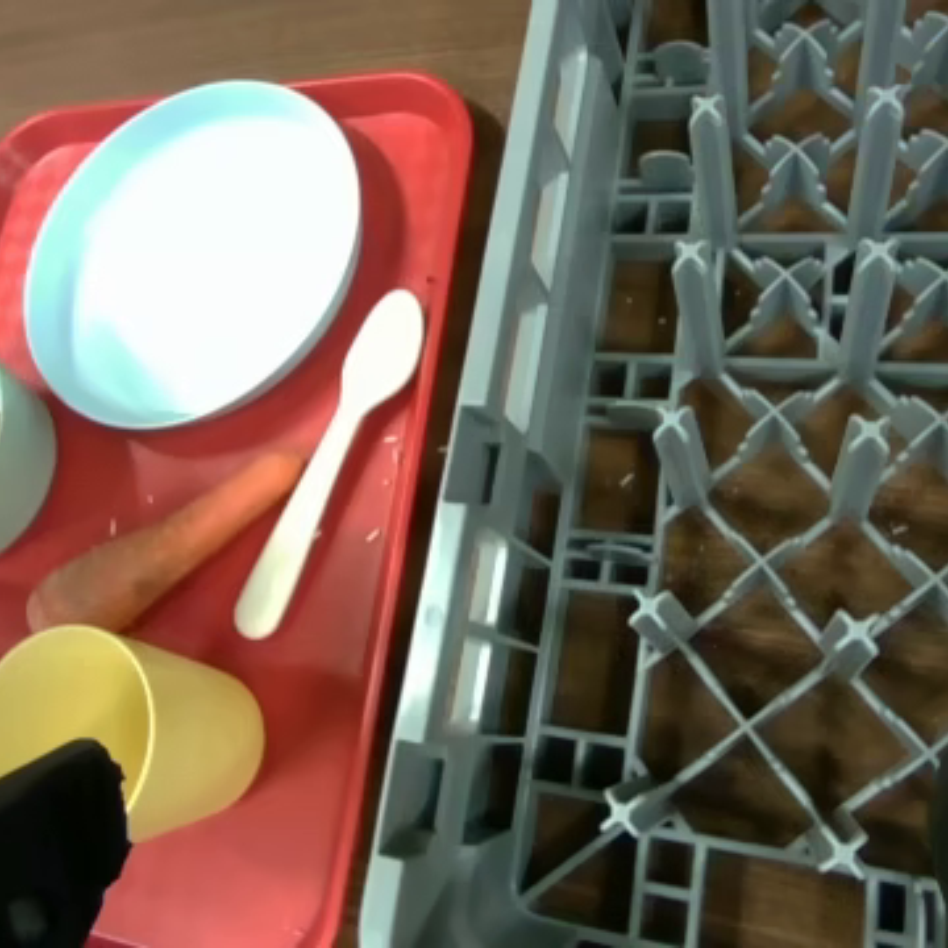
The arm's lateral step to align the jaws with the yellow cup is 16 cm left.
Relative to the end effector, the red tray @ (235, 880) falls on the left.
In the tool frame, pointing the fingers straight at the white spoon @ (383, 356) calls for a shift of 6 cm left and 4 cm down.
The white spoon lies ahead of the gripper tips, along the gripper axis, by 28 cm.
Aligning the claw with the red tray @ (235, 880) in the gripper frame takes 11 cm left and 21 cm down.
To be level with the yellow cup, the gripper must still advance 17 cm.
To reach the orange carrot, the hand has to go left.
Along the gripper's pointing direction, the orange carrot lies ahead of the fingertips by 23 cm.
